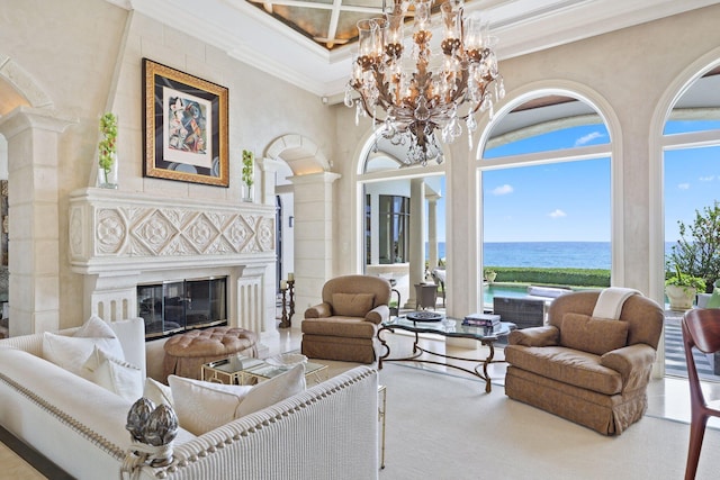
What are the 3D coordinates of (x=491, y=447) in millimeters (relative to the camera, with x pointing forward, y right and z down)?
(2650, 849, 1348)

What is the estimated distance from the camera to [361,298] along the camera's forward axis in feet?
16.1

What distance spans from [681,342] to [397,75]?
398 cm

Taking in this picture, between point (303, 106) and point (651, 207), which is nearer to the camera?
point (651, 207)

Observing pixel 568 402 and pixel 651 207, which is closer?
pixel 568 402

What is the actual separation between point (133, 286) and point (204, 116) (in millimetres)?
1991

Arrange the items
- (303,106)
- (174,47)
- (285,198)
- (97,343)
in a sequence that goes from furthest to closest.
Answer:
1. (285,198)
2. (303,106)
3. (174,47)
4. (97,343)

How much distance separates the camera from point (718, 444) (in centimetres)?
272

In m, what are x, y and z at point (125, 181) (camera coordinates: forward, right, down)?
(3.91, -2.24, -0.56)

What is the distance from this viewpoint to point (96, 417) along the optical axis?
4.20 feet

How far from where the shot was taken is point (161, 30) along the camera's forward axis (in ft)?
13.7

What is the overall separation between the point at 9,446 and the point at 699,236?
17.5ft

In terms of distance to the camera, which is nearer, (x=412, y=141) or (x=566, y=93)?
(x=412, y=141)

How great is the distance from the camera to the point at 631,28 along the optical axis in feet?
13.6

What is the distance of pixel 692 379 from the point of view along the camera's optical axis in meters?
2.01

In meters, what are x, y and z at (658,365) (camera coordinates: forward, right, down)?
(4.02, 2.94, 1.24)

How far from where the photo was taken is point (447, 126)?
3.34 metres

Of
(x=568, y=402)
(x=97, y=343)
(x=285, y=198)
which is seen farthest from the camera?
(x=285, y=198)

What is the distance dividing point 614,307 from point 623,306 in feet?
0.24

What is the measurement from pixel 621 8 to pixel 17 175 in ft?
19.1

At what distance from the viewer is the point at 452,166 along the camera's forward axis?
5285 millimetres

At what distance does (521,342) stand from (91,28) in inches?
187

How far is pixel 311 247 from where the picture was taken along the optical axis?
6.50 metres
